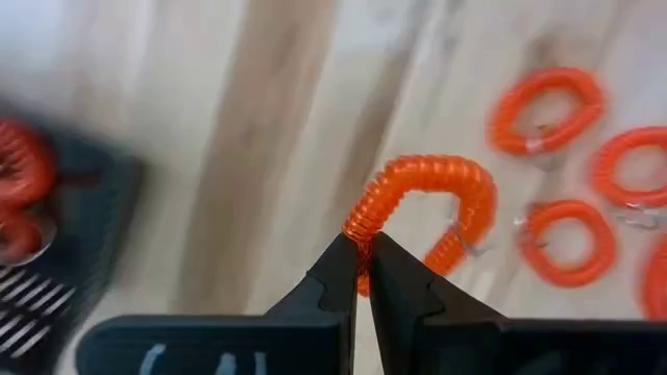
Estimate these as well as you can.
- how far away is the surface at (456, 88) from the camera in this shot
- Somewhere near 18 cm.
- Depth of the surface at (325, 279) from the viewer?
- 7 cm or so.
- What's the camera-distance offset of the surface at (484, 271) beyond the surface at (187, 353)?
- My estimate is 16 cm.
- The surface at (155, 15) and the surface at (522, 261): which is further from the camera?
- The surface at (522, 261) is deeper.
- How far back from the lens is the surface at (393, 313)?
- Roughly 8 cm.
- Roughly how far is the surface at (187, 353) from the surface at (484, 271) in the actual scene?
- They're about 19 cm apart.
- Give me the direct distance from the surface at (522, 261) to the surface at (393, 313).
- Straight line: 15 cm.
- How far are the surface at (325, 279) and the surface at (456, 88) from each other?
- Estimated: 14 cm.
